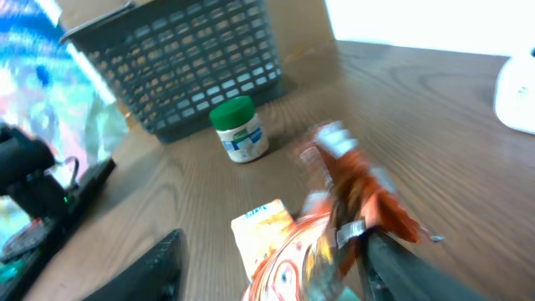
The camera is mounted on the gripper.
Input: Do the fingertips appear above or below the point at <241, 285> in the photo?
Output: above
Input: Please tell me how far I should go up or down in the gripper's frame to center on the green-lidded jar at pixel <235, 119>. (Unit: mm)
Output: down by 47
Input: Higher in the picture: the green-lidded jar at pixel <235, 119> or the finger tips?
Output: the green-lidded jar at pixel <235, 119>
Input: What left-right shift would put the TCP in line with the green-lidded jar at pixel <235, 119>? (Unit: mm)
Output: left by 43
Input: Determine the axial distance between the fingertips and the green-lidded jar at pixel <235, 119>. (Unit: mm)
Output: 285
